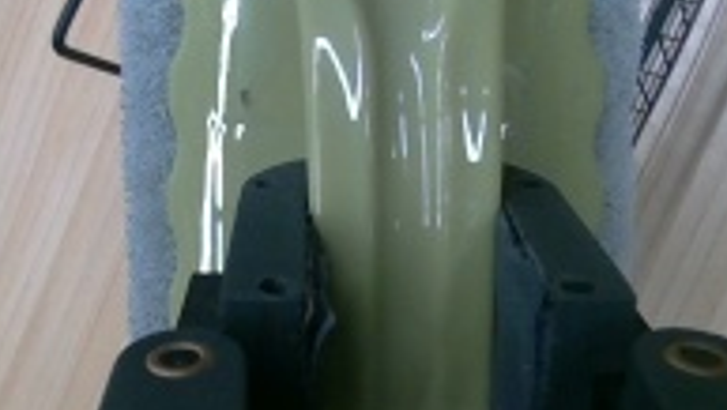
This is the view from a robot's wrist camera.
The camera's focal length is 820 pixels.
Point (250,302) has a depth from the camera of 7.5 centimetres.
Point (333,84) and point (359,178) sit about 1.1 centimetres from each other.
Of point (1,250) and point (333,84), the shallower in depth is point (333,84).
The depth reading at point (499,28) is 8.9 centimetres.
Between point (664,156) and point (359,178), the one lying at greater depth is point (664,156).
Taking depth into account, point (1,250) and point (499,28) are 36.3 centimetres apart.
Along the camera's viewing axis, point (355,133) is 8.8 centimetres out.
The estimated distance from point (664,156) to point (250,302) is 23.4 centimetres.
